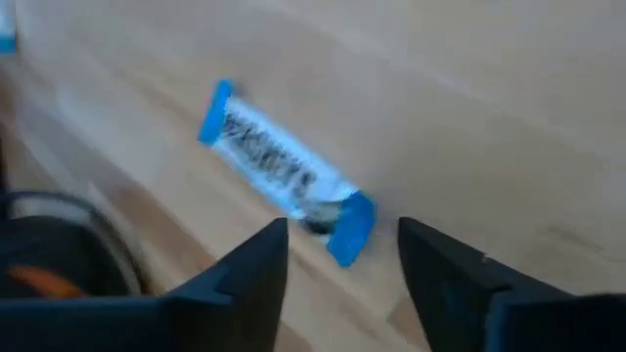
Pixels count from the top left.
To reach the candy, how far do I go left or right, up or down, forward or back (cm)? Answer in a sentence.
The fingertips will meet the candy after a gripper-frame move of 2.5 cm left, 0.9 cm up and 2.9 cm forward.
